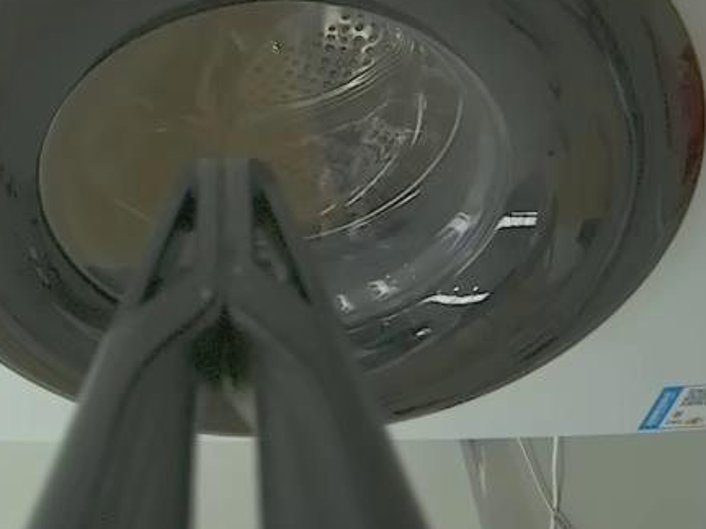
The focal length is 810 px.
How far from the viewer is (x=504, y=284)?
1.977ft

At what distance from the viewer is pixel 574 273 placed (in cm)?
58.5

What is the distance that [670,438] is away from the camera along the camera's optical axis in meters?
1.032

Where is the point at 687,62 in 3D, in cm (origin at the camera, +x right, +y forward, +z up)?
(17.0, 44.4, 10.5)

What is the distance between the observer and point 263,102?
0.533m

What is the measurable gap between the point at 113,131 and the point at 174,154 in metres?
0.048

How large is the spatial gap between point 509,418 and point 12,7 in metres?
0.557

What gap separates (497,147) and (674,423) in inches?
15.09

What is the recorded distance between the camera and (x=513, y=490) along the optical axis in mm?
1550

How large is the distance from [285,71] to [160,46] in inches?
3.45

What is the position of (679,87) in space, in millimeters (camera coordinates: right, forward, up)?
(170, 456, 95)

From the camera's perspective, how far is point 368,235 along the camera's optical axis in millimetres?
640

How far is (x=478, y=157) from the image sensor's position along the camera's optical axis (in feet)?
1.852

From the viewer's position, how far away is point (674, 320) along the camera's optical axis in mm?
682

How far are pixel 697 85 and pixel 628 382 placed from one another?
34.3 cm

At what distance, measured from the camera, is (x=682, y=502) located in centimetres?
103.9

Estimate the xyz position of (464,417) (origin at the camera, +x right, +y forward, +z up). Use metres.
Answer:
(0.089, 0.750, -0.128)
